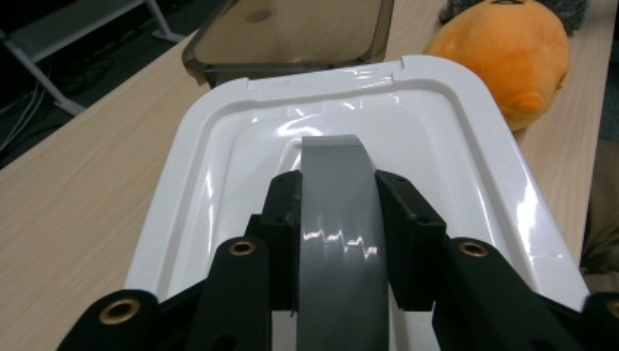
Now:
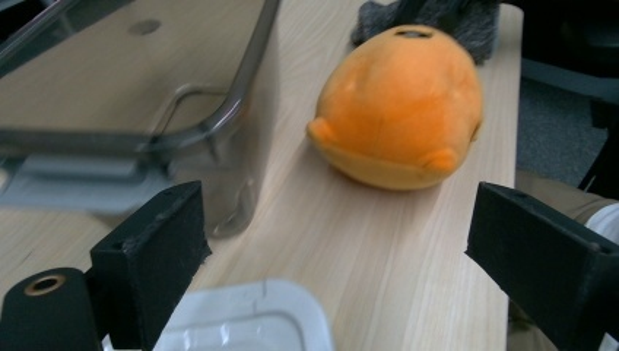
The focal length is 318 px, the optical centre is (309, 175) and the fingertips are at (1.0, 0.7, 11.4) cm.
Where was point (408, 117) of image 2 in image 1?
[501, 67]
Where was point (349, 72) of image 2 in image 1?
[449, 36]
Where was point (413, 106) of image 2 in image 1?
[506, 57]
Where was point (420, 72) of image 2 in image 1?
[513, 31]
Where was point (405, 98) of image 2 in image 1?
[499, 51]
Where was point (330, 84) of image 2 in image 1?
[431, 47]
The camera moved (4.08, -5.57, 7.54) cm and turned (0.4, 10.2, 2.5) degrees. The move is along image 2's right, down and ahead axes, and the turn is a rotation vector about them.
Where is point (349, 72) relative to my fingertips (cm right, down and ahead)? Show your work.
Same point in image 1: (449, 36)
Lens distortion: small
Corrected for the turn = (449, 36) rotated by (-0.4, -10.2, -2.5) degrees = (380, 42)
Parallax in x = 380 − 349 = 31 px
Pixels from centre = 380 − 309 = 71 px
Depth = (focal length × move right − pixels from centre × move ahead) / parallax = (318 × 4.08 − 71 × 7.54) / 31 = (1297.44 − 535.34) / 31 = 762.1 / 31 = 24.6 cm
Right of the camera = (x − centre x) × depth / focal length = (349 − 309) × 24.6 / 318 = 3.1 cm
Down from the camera = (y − centre y) × depth / focal length = (72 − 175) × 24.6 / 318 = -8.0 cm
From the fingertips = (right, down, depth) − fingertips = (3.1, -8.0, 24.6) − (1.0, 0.7, 11.4) = (2.1, -8.7, 13.2) cm
If I closed now, would that point be between the fingertips? no
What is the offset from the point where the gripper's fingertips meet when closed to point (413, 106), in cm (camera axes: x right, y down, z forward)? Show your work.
Same point in image 1: (506, 57)
Lens distortion: small
Corrected for the turn = (506, 57) rotated by (-0.4, -10.2, -2.5) degrees = (430, 63)
Parallax in y = 63 − 106 = -43 px
Pixels from centre = 63 − 175 = -112 px
Depth = (focal length × move down − pixels from centre × move ahead) / parallax = (318 × (-5.57) − (-112) × 7.54) / (-43) = (-1771.26 − (-844.48)) / (-43) = -926.78 / (-43) = 21.6 cm
Right of the camera = (x − centre x) × depth / focal length = (413 − 309) × 21.6 / 318 = 7.1 cm
Down from the camera = (y − centre y) × depth / focal length = (106 − 175) × 21.6 / 318 = -4.7 cm
From the fingertips = (right, down, depth) − fingertips = (7.1, -4.7, 21.6) − (1.0, 0.7, 11.4) = (6.1, -5.4, 10.2) cm
If I closed now, would that point be between the fingertips? no
